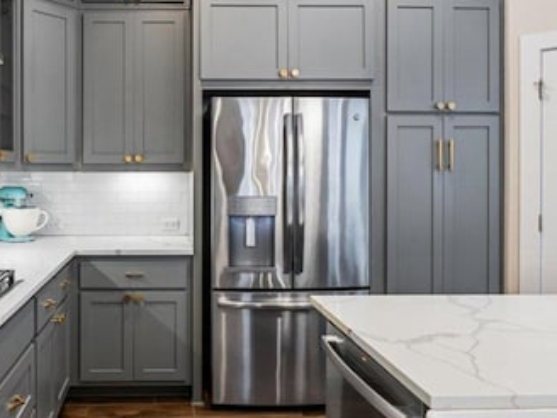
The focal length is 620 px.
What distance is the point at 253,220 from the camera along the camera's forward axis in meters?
3.48

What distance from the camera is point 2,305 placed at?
1886 millimetres

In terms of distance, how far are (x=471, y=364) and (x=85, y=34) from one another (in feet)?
10.1

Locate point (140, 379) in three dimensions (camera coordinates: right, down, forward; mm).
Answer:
(-808, 996, 3547)

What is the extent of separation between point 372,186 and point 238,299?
1.00 meters

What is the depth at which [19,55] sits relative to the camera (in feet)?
10.9

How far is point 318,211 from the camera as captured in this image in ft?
11.6

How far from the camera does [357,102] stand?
3.58 metres

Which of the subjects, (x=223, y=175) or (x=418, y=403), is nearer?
(x=418, y=403)

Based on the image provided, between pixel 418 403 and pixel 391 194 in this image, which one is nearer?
pixel 418 403

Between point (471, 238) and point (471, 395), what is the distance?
2583 mm

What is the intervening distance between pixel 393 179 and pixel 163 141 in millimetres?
1379

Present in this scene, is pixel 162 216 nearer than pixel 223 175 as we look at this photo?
No

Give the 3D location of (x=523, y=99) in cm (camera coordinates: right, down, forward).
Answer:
(135, -61, 370)

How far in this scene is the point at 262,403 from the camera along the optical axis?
350 centimetres

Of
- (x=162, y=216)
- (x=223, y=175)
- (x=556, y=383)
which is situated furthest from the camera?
(x=162, y=216)

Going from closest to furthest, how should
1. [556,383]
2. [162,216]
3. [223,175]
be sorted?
[556,383] → [223,175] → [162,216]

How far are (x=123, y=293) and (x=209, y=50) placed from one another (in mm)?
1472

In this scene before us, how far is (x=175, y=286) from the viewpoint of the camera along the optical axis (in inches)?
140

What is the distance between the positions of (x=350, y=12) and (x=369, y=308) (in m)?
2.12

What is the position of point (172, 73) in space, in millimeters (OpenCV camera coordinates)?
(-659, -834, 3791)

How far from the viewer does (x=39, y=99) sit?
3.47 m

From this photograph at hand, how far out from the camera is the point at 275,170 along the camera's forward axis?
3.48 meters
